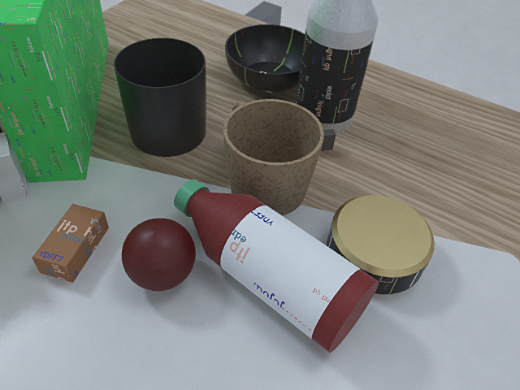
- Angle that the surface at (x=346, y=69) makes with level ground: 90 deg
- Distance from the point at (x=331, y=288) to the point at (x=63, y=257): 20.8 cm
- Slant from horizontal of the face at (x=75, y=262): 89 deg
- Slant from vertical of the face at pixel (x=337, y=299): 65 deg
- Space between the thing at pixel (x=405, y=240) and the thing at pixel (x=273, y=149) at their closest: 3.6 cm
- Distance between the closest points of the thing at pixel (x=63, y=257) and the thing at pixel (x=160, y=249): 3.6 cm
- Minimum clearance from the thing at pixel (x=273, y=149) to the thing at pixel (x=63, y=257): 11.2 cm
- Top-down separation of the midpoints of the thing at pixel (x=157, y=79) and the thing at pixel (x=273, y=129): 13.3 cm
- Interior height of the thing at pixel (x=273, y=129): 7.2 cm
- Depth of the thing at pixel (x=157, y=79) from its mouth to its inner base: 8.4 cm
